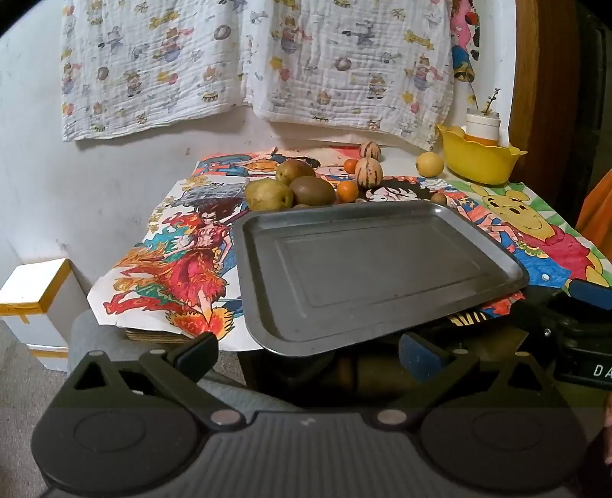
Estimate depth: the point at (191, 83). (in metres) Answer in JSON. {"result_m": 0.484}
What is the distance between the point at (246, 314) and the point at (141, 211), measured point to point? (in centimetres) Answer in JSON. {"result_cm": 64.4}
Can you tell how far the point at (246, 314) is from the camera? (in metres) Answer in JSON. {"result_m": 0.210}
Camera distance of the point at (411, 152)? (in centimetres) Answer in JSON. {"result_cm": 64.5}
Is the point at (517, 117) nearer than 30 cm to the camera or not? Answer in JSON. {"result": false}
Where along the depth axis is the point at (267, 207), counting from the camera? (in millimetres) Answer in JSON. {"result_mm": 347}
